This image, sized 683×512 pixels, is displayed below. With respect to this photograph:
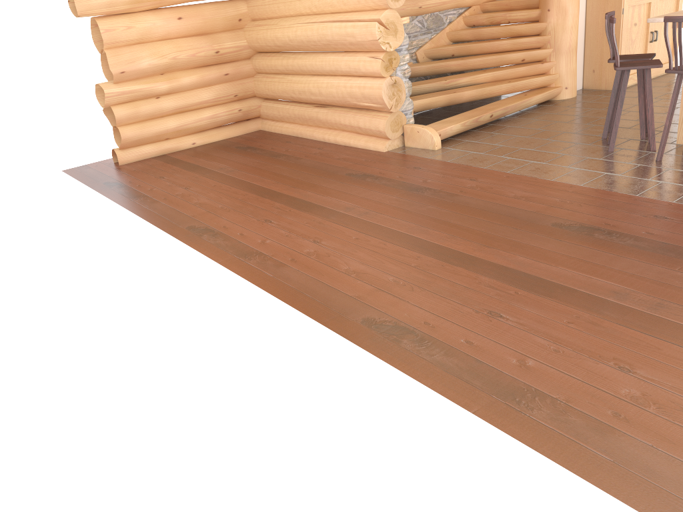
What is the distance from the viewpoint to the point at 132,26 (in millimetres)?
8086

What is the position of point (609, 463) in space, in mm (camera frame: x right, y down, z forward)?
(1076, 832, 2376)

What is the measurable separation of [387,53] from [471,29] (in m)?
2.76

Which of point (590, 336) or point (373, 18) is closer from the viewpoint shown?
point (590, 336)

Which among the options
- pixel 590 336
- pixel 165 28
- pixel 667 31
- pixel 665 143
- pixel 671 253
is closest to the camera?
pixel 590 336

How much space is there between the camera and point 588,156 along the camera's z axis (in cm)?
616

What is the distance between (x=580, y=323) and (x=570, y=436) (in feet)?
3.11

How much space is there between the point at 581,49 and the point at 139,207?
23.2 ft

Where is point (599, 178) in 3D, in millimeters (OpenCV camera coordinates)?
(2395, -722, 5496)

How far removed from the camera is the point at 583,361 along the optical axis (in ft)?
9.86

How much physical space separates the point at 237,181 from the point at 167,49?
9.25ft

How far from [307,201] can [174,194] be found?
178 cm

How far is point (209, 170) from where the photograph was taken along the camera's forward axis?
7.58m

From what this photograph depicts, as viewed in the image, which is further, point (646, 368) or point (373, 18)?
point (373, 18)

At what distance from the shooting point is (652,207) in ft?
15.5

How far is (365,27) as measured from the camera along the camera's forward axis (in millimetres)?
6843

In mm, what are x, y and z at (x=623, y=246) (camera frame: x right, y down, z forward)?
(1974, -68, 4143)

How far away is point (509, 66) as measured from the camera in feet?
29.0

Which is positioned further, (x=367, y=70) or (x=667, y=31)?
(x=367, y=70)

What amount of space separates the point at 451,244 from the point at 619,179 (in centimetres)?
202

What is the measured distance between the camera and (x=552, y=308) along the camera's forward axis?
11.5 feet

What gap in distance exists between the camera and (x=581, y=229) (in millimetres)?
4487

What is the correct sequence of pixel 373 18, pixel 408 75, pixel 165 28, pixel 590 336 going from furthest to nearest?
pixel 165 28 → pixel 408 75 → pixel 373 18 → pixel 590 336
